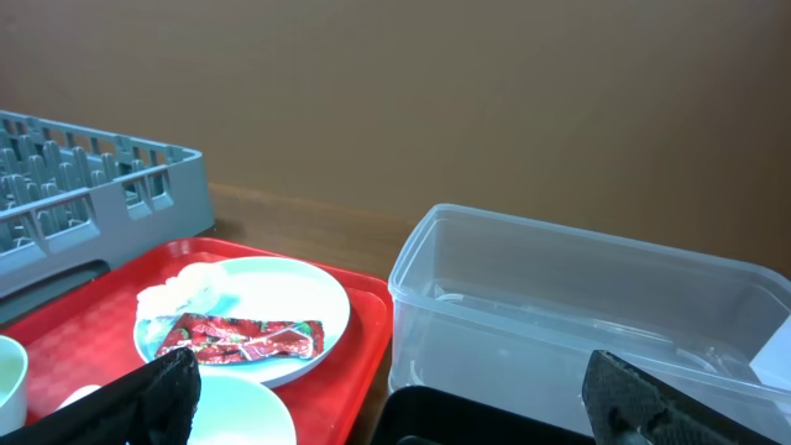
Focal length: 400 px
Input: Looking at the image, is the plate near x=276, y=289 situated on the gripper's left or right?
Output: left
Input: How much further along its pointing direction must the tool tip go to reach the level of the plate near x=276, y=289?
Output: 282 millimetres
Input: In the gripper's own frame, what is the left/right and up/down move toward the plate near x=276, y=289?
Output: left by 124 millimetres, down by 170 millimetres
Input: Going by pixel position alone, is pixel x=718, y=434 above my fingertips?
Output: no
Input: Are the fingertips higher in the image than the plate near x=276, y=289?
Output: no
